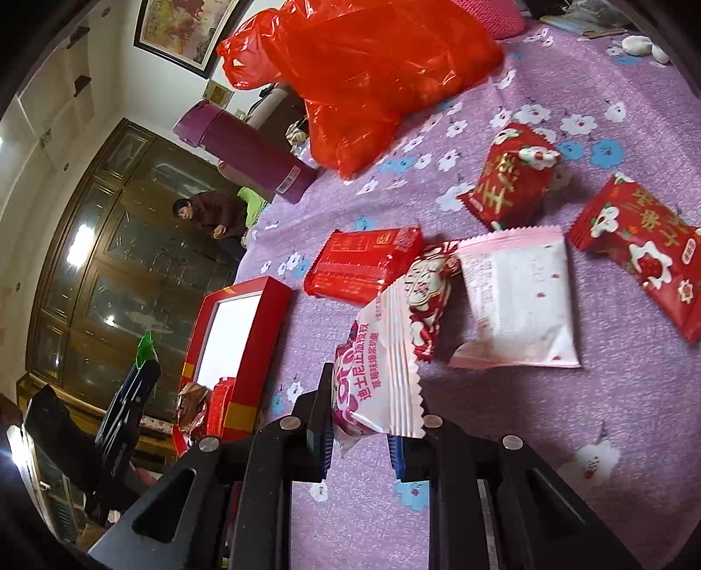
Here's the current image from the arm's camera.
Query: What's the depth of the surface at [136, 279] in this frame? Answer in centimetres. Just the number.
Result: 224.6
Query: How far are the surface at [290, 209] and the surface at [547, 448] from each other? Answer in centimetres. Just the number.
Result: 39.0
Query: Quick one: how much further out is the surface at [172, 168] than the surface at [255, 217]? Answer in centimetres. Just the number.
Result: 32.7
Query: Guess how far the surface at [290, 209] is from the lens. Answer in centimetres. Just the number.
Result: 36.8
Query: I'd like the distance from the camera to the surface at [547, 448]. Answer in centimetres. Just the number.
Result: 7.4
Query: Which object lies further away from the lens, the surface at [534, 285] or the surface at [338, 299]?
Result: surface at [338, 299]
